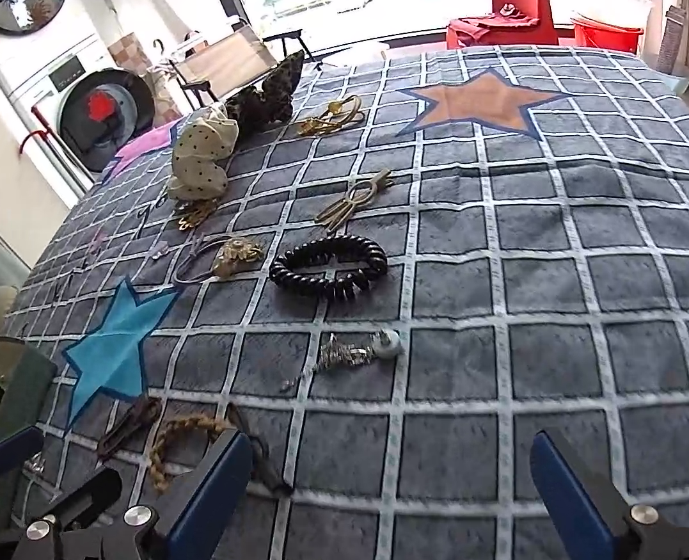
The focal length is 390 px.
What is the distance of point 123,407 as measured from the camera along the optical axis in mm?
197

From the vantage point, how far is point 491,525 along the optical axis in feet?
0.35

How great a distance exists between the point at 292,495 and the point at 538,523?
0.09m

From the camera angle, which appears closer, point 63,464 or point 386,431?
point 386,431

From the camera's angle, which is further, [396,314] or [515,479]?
[396,314]

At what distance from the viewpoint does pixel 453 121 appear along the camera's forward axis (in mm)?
275

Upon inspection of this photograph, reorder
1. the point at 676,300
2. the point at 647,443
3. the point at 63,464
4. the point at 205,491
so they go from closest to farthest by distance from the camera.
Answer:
1. the point at 205,491
2. the point at 647,443
3. the point at 676,300
4. the point at 63,464

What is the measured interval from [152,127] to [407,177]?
1865mm

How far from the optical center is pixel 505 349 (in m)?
0.15

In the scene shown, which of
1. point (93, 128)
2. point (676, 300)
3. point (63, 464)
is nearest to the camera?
point (676, 300)

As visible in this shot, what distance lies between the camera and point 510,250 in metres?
0.18

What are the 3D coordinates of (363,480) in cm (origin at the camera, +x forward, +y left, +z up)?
(13.3, -0.6, -7.4)

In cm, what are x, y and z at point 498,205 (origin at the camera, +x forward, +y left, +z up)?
(20.2, -8.3, 4.2)

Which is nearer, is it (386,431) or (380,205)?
(386,431)

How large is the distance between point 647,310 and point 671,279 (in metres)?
0.03

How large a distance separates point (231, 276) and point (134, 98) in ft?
5.92

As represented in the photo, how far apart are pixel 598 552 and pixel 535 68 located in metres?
0.40

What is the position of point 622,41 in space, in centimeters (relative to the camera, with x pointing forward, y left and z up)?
(107.1, -105.4, 102.1)

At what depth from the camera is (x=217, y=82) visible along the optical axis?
1.44 m

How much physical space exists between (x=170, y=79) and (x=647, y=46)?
2.15 meters

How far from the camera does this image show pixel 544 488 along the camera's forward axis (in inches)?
3.40

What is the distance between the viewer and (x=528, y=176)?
8.30 inches

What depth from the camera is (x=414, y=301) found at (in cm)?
17.8
